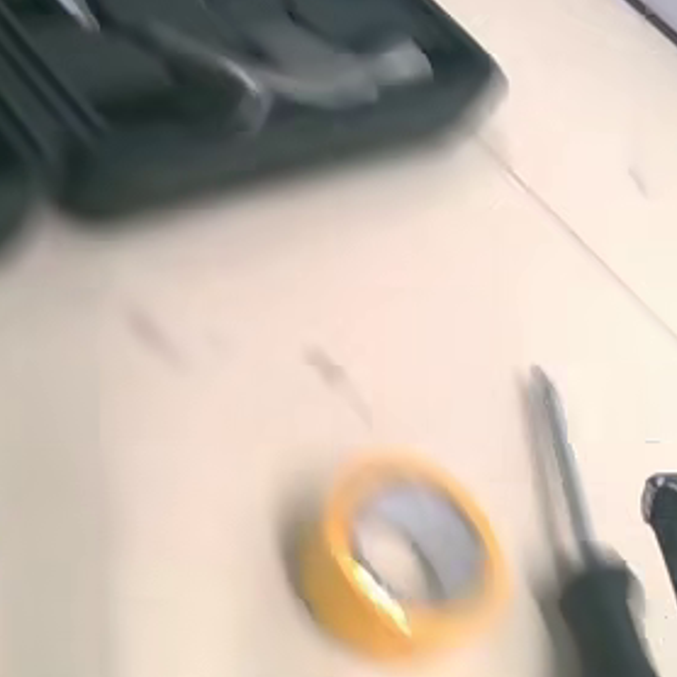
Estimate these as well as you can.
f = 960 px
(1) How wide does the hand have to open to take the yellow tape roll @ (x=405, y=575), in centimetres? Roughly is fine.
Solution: 4 centimetres
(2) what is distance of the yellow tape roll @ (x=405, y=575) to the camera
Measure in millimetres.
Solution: 216 millimetres
